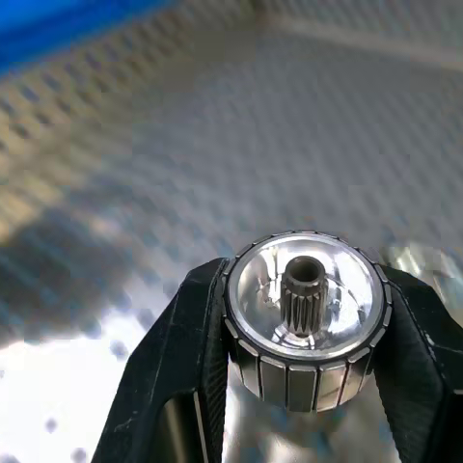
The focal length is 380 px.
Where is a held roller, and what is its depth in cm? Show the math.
Position in the image: (304, 323)
Endpoints: (308, 231), (308, 411)
Span in pixels = 411 − 231 = 180 px
Physical span ≈ 4.0 cm
Distance from the camera = focal length × physical span / span in pixels = 380 × 4.0 / 180 = 8.4 cm
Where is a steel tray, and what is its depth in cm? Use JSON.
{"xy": [92, 192], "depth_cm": 20.5}
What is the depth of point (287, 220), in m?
0.186
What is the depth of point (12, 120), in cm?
21.4
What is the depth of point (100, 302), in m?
0.161
